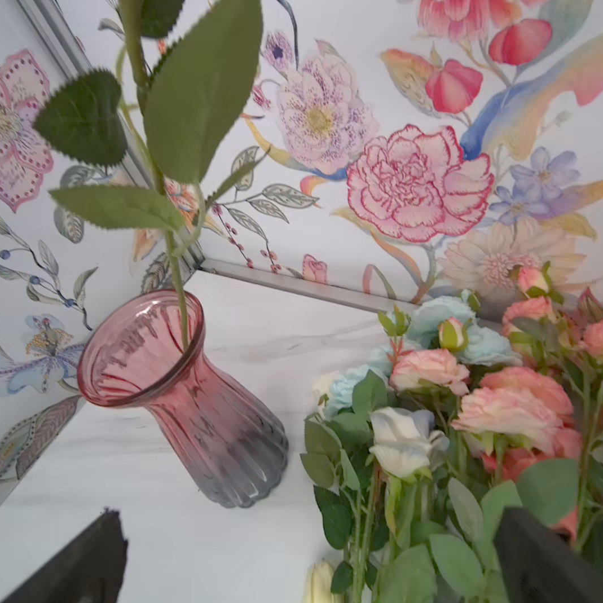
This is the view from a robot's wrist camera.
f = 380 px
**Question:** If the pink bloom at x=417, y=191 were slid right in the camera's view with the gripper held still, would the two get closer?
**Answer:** no

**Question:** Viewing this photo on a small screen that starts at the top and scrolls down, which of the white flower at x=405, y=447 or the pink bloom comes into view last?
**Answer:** the white flower

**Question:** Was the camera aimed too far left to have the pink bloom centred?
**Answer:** yes

